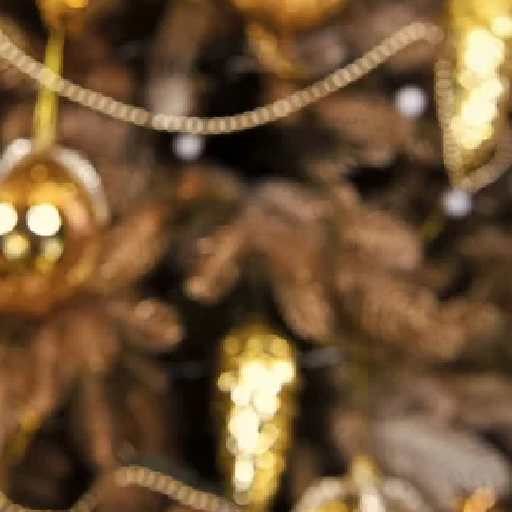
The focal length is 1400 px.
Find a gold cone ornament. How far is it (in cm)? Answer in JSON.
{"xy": [255, 412], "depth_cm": 72.0}
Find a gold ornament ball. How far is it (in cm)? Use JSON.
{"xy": [28, 230], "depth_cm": 65.7}
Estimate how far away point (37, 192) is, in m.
0.664
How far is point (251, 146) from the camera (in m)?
0.824
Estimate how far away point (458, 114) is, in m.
0.748
